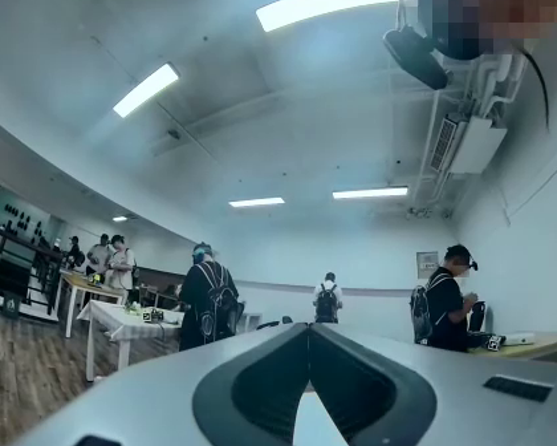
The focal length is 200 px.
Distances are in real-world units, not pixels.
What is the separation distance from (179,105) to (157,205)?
2.132m

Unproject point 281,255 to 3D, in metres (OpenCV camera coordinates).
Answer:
(0.074, 0.827, 5.061)

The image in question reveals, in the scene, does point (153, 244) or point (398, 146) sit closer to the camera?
point (398, 146)

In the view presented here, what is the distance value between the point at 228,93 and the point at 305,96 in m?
1.105

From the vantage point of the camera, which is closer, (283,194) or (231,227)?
(283,194)

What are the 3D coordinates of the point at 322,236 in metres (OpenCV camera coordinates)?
(1.067, 0.340, 4.730)

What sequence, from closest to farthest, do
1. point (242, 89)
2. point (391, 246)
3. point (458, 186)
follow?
point (242, 89)
point (458, 186)
point (391, 246)

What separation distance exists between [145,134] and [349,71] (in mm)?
3740

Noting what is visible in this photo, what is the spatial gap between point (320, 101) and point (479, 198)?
304.6 centimetres

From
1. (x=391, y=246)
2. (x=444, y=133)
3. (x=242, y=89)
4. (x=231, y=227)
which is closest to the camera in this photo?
(x=444, y=133)

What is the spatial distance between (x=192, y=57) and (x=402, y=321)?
5.729 meters

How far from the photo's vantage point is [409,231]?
150.76 inches

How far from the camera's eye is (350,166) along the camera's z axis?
3427 mm

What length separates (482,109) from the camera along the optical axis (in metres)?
1.227

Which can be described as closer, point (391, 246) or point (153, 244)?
point (391, 246)

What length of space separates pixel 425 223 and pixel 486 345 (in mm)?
3559

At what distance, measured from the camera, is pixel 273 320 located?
4.640 m

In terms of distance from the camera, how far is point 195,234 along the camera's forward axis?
16.506 ft

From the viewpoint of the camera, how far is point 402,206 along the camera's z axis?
3.911 metres

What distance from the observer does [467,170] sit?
1977 mm

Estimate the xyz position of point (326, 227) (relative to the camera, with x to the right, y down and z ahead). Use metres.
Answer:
(1.174, 0.114, 4.761)

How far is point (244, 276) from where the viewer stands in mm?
5311

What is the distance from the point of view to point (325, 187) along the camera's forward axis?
162.84 inches
